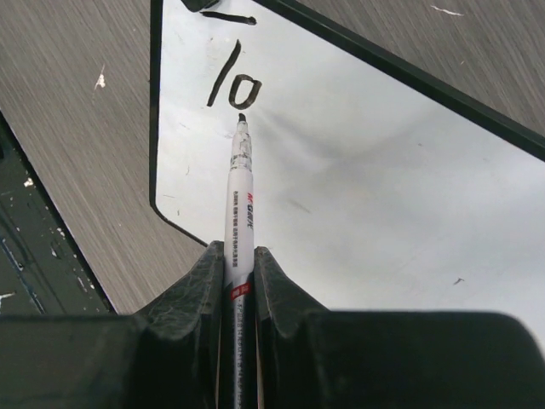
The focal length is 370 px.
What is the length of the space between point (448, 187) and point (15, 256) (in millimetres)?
369

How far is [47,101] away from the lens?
324mm

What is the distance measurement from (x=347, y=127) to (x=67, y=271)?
300mm

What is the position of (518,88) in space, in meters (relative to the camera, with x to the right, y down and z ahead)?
(0.193, -0.091, 0.302)

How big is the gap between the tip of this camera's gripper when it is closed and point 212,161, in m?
0.088

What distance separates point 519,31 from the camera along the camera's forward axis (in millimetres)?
299

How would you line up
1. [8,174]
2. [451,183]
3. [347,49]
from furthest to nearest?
[8,174] > [451,183] > [347,49]

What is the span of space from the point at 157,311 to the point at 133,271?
276mm

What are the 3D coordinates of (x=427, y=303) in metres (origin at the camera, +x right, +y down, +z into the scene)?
(0.102, 0.066, 0.250)

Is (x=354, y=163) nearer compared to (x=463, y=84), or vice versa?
(x=354, y=163)

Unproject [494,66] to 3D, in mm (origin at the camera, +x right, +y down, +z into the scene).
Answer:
(174, -108, 302)

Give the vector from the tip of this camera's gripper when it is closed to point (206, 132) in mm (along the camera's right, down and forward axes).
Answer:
(-23, -60, 55)

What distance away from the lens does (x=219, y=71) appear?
16.6cm

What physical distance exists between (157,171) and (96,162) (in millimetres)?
107

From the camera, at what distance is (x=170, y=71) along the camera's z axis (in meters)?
0.177

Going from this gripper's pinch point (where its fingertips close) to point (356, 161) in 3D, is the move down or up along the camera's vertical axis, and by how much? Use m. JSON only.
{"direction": "up", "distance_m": 0.040}

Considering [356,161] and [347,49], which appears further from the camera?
[356,161]

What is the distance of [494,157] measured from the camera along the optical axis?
15.0cm

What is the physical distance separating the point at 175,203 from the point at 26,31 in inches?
8.73

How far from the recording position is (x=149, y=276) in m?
0.332

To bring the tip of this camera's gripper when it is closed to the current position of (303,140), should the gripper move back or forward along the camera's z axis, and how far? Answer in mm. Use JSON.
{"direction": "forward", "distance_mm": 33}

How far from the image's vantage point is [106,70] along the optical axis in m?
0.319

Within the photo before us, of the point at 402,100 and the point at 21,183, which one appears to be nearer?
the point at 402,100

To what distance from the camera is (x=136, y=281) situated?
0.333 metres

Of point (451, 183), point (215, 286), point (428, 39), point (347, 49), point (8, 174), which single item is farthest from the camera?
point (8, 174)

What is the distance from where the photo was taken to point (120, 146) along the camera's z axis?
0.324 meters

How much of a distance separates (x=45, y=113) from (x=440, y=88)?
0.332m
